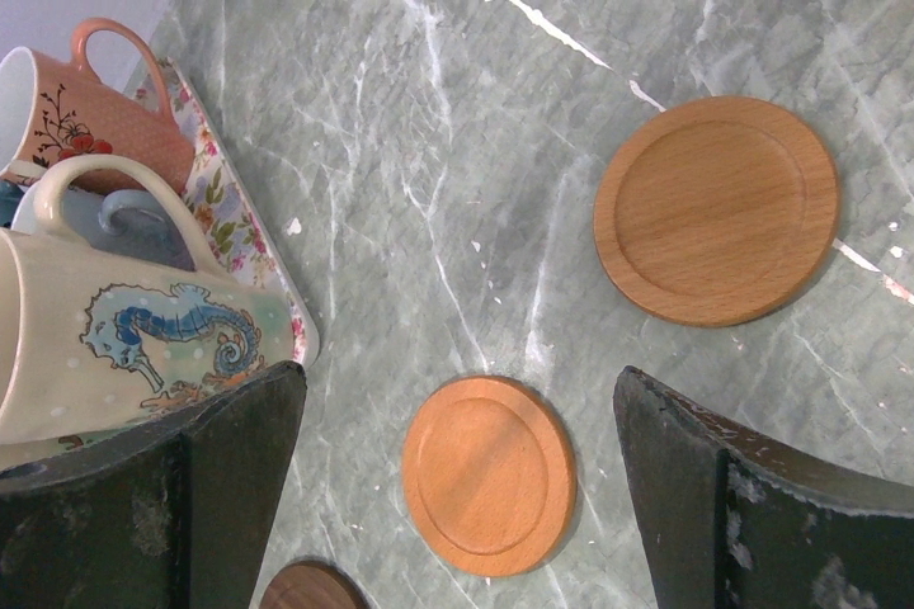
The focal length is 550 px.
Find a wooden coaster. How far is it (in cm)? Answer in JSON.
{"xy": [716, 197], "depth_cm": 21.0}
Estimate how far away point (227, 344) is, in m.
0.285
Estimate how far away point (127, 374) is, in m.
0.241
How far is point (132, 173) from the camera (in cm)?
26.2
